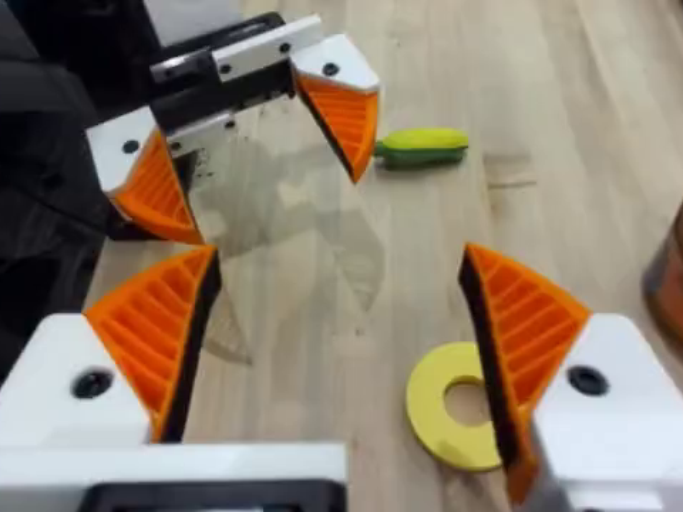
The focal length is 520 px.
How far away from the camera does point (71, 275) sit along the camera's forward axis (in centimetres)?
142.6

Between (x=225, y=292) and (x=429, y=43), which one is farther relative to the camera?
(x=429, y=43)

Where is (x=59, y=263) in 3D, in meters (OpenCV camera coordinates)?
(-0.801, 0.022, 1.452)

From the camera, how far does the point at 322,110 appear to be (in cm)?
31.8

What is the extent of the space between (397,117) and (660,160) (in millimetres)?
255

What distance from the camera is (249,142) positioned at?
54.7 centimetres

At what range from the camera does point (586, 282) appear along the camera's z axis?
1.434 feet

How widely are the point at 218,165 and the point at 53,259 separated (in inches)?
45.42

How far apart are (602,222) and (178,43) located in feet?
1.239

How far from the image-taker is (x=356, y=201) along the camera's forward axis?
496 mm

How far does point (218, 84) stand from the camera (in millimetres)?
335

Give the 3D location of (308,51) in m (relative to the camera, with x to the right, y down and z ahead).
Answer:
(-0.022, -0.131, 0.331)

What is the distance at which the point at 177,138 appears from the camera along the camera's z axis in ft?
1.152

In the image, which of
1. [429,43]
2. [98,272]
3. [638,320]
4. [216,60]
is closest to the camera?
[216,60]

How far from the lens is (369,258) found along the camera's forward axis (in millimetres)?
462

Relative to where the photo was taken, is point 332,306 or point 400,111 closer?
point 332,306

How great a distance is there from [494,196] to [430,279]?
109mm

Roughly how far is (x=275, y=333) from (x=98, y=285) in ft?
0.564

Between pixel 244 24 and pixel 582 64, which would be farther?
pixel 582 64

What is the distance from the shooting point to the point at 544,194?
0.488m

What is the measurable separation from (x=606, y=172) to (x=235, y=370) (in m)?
0.384

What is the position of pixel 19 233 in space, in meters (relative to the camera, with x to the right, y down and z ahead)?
(-0.969, -0.067, 1.533)

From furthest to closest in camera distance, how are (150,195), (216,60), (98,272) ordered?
(98,272)
(216,60)
(150,195)
